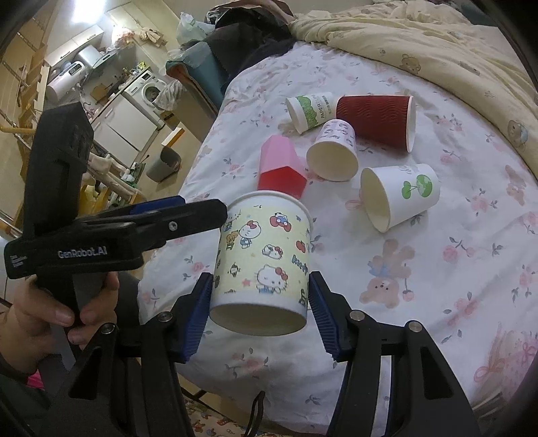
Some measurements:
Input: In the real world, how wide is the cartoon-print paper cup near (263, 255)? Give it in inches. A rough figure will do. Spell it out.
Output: Two inches
